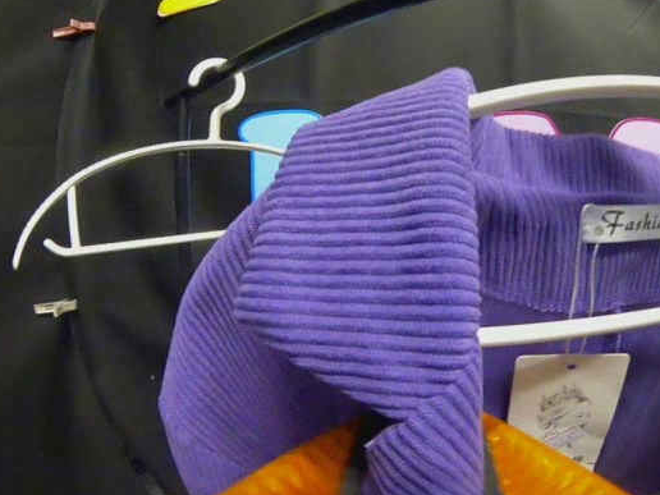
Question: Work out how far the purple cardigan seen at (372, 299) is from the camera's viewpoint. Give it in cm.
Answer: About 7.7 centimeters from the camera.

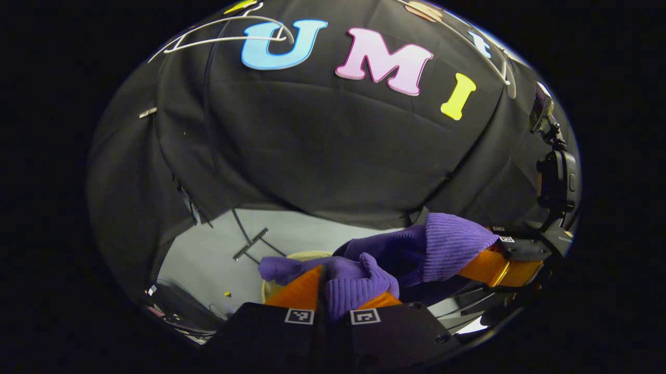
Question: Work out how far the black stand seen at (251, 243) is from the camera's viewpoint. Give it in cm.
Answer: About 92.0 centimeters from the camera.

